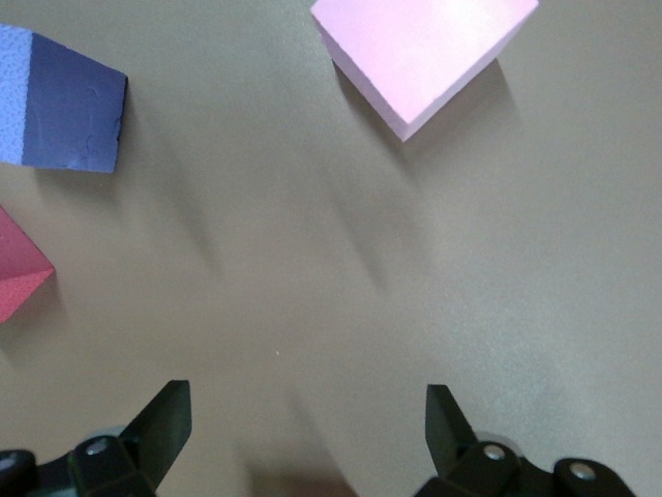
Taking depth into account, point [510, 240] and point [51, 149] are 23.8 cm apart.
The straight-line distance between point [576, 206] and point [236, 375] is 21.7 cm.
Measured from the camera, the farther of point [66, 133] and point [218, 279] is point [218, 279].
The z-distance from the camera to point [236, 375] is 25.1 cm.
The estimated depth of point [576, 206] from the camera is 20.6 cm.
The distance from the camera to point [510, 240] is 21.4 cm.
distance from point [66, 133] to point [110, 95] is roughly 3.6 cm
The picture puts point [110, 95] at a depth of 22.3 cm.
